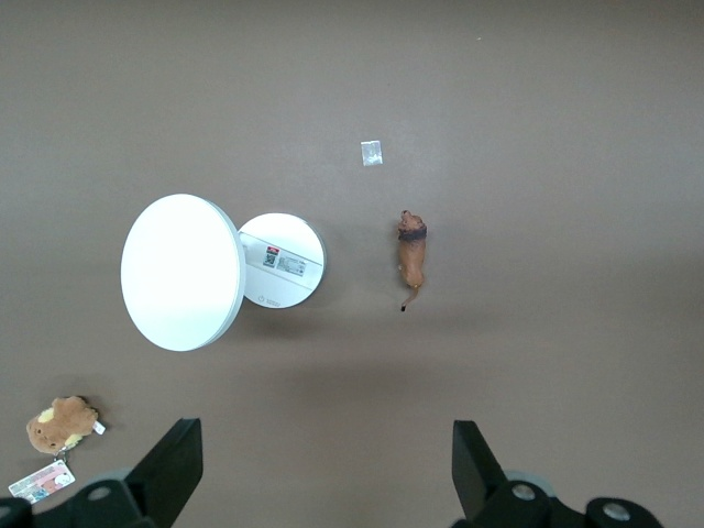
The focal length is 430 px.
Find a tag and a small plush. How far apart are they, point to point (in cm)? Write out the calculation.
Tag: pixel (55, 477), depth ~ 57.9 cm
Small plush: pixel (59, 428), depth ~ 54.2 cm
Offset in the image plane ~ 8.7 cm
Depth offset = 57.9 - 54.2 = 3.7 cm
Total distance = sqrt(offset in the image plane**2 + depth offset**2) = sqrt(8.7**2 + 3.7**2) = 9.5 cm
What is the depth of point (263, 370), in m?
0.567
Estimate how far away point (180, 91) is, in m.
0.532
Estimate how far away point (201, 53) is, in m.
0.527
